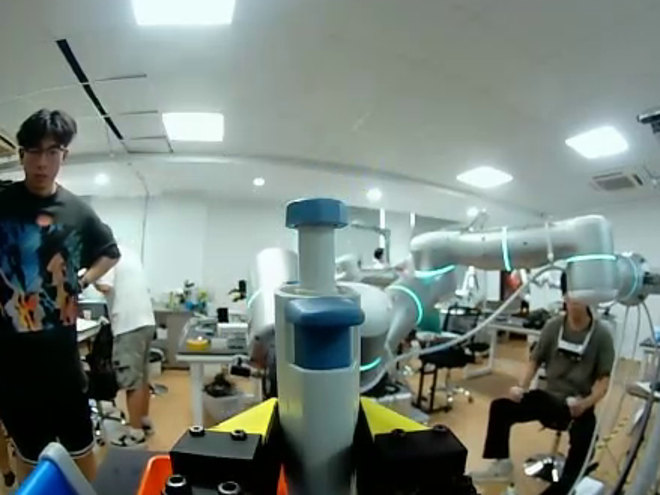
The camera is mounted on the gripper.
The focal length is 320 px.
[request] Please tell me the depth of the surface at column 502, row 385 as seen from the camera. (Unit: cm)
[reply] Around 304.6cm
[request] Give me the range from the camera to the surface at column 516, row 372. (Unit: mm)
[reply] Around 3512mm
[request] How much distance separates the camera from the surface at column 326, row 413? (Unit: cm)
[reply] Around 8.2cm
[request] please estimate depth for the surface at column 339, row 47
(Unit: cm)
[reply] Around 181.2cm
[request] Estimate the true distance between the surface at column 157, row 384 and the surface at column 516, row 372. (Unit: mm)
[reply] Around 4372mm
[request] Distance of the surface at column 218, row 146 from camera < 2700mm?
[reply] Nope
